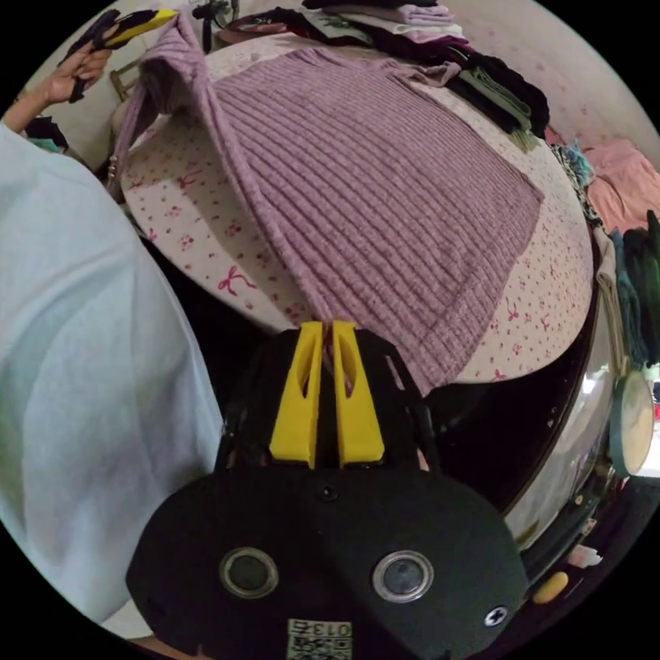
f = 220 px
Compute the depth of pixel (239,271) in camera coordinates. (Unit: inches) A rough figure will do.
8 in.
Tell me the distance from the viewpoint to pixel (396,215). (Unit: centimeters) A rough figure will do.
It's roughly 21 cm from the lens.
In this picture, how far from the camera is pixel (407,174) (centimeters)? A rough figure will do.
Approximately 22 cm.
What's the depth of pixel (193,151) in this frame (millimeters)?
I'd estimate 199 mm.
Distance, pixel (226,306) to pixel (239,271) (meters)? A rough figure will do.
Close to 0.04 m.
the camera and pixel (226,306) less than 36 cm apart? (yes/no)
yes
